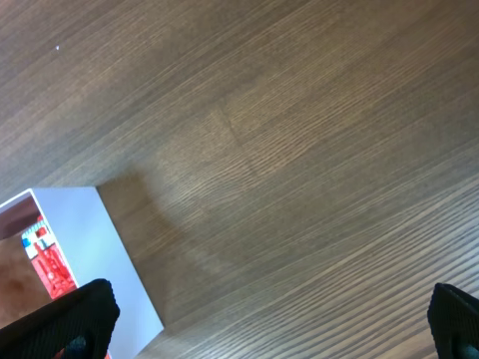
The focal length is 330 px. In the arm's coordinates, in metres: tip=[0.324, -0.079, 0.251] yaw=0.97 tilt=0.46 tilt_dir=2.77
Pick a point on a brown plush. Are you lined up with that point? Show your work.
Brown plush: at (2, 292)
Where the gripper would land: (299, 215)
Offset right in the picture ≈ -0.293 m
Offset up in the picture ≈ -0.077 m
Picture right, in the arm's axes = (cos(yaw), sin(yaw)) = (cos(0.97), sin(0.97)) = (0.565, 0.825)
Picture up, in the arm's axes = (-sin(yaw), cos(yaw)) = (-0.825, 0.565)
Move = offset right × picture right + offset up × picture up = -0.293 × (0.565, 0.825) + (-0.077) × (-0.825, 0.565) = (-0.102, -0.285) m
New position = tip + move = (0.324, -0.079) + (-0.102, -0.285) = (0.222, -0.364) m
Distance to move = √((-0.102)² + (-0.285)²) = 0.303 m
Lined up (within 0.02 m)? 0.303 ≥ 0.02, so no
